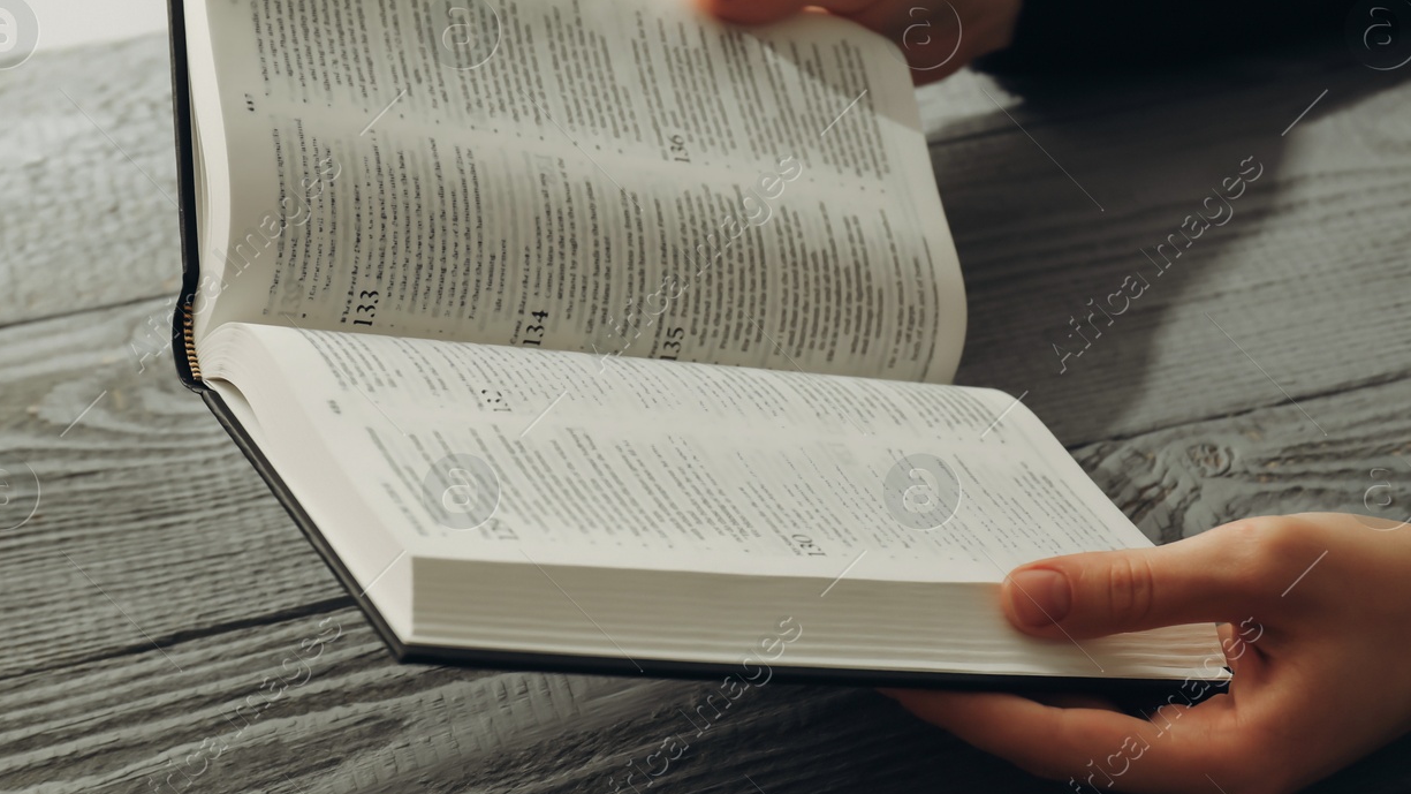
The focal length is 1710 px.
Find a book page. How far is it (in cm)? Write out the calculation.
Pixel: (669, 459)
Endpoints: (204, 363), (1133, 526)
Apparent size = sqrt((1133 - 204)^2 + (526 - 363)^2) = 943 px
Real size: about 19.8 cm
Depth = focal length * real size / apparent size = 1710 * 19.8 / 943 = 35.9 cm
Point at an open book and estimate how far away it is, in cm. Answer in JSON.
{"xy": [588, 299], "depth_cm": 40.6}
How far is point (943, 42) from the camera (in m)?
0.54
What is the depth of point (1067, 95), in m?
0.56
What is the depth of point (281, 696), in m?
0.38
